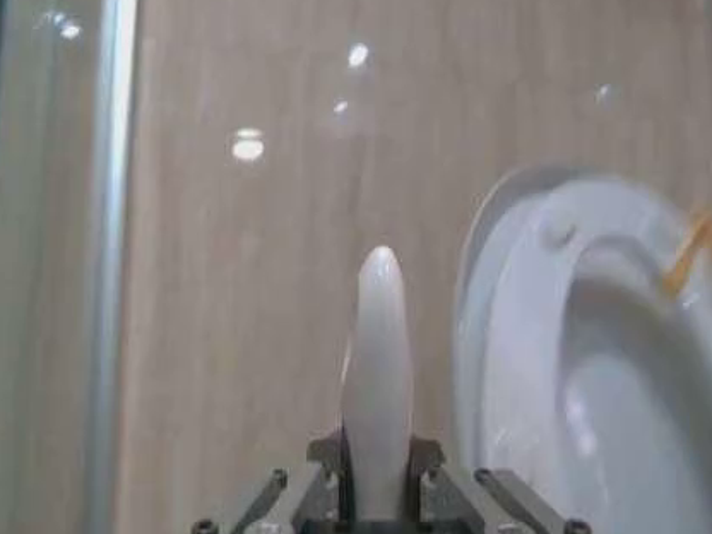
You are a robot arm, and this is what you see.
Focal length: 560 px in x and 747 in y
Determine the additional camera distance of point (x=428, y=53) over point (x=700, y=250). [cm]
Answer: 35.6 centimetres.
Along the viewing direction, how far away is point (x=670, y=166)? [cm]
Answer: 106.2 centimetres.
I'd like the distance from the camera to point (x=673, y=81). [cm]
Answer: 110.6 centimetres.
Determine whether point (x=553, y=242) is positioned farther from the camera than point (x=389, y=59).
Answer: No.
What is the distance between the camera and point (x=642, y=130)? [cm]
Answer: 106.8 centimetres.
